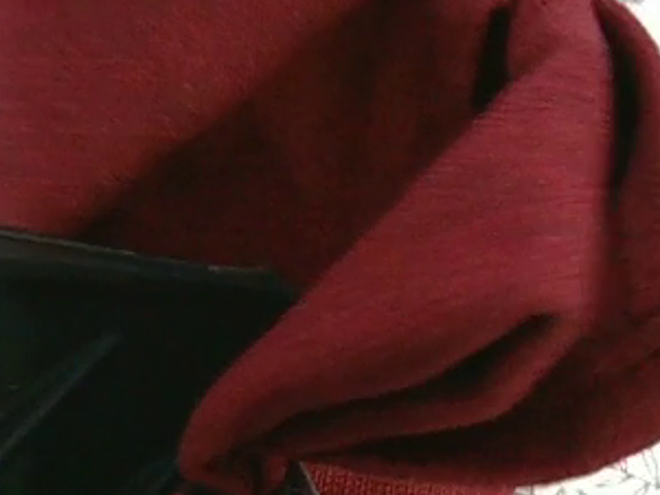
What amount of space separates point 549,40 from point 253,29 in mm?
42

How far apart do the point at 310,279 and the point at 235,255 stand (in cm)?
1.3

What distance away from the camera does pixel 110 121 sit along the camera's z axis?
5.69 inches

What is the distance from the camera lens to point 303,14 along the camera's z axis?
141mm

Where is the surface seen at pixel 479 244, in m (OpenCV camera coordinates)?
(0.019, 0.000, 0.123)

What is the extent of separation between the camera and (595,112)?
0.134m

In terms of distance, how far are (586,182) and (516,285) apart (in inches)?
0.77

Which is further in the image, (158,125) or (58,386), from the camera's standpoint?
(158,125)

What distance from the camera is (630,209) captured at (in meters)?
0.139

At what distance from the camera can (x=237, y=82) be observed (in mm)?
143

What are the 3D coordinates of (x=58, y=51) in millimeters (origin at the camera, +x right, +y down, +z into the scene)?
(-41, -29, 144)

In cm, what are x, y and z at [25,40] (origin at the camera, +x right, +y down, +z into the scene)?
(-4.6, -3.1, 14.5)

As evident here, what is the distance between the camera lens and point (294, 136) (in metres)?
0.149

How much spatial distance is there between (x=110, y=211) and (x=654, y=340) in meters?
0.085

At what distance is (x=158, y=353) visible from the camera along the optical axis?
0.133m

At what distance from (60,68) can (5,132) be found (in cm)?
1.4

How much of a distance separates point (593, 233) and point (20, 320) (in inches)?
2.98

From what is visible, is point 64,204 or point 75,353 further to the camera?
point 64,204

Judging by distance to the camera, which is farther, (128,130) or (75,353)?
(128,130)

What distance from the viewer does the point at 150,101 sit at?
0.471 feet

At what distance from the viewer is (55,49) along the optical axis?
0.144 metres
